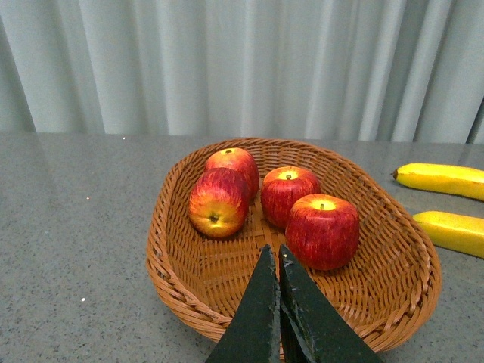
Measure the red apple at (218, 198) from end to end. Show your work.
Actual span ≈ 7.4 cm
Endpoints: (218, 168), (218, 237)
Apparent span = 237 - 168 = 69 px
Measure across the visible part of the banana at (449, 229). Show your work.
Actual span ≈ 4.0 cm
Endpoints: (446, 248), (452, 213)
Apparent span = sqrt((452 - 446)^2 + (248 - 213)^2) = 36 px
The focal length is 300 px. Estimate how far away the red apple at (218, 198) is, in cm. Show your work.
Distance from the camera = focal length * actual span / apparent span = 300 * 7.4 / 69 = 32.2 cm
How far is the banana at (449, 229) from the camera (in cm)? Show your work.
Distance from the camera = focal length * actual span / apparent span = 300 * 4.0 / 36 = 33.3 cm
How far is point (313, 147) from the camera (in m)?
0.43
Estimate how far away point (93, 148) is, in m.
0.60
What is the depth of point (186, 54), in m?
0.60
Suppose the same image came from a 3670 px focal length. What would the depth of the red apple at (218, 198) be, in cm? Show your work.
Distance from the camera = focal length * actual span / apparent span = 3670 * 7.4 / 69 = 393.6 cm
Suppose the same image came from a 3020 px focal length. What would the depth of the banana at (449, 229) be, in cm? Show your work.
Distance from the camera = focal length * actual span / apparent span = 3020 * 4.0 / 36 = 335.6 cm
